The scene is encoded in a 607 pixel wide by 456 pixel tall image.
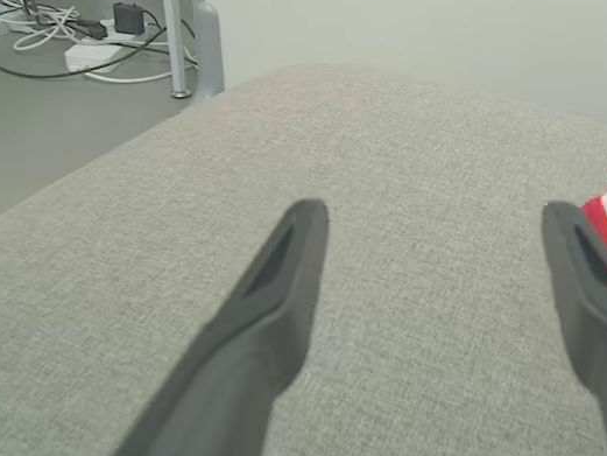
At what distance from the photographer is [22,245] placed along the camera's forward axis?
1.040ft

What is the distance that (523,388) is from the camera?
21.2 cm

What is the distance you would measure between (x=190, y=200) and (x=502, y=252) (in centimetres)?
16.9

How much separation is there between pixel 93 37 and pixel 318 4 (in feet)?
2.69

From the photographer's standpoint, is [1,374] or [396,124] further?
[396,124]

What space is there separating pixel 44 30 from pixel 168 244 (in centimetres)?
147.3

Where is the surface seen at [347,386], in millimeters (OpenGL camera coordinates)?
(17, -60, -223)

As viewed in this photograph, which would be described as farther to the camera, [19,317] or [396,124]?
[396,124]

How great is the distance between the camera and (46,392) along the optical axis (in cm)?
24.2

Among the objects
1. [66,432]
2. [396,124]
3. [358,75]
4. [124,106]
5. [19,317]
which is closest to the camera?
[66,432]

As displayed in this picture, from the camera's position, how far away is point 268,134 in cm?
39.0

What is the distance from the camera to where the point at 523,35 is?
696mm

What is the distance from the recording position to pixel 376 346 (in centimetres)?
23.5

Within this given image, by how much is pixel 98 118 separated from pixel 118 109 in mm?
47

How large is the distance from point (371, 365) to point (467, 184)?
0.464 ft

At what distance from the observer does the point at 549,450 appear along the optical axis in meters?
0.19

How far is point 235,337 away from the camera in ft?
0.26

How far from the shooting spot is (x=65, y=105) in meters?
1.33

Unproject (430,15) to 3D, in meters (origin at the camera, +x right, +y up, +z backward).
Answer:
(0.172, 0.297, -0.763)

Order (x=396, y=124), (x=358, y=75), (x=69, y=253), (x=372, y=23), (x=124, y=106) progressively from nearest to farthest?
(x=69, y=253) < (x=396, y=124) < (x=358, y=75) < (x=372, y=23) < (x=124, y=106)

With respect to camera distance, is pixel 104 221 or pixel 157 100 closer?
pixel 104 221

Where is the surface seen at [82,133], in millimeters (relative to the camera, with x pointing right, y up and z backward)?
(-423, 190, -1243)

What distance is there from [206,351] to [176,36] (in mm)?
1253
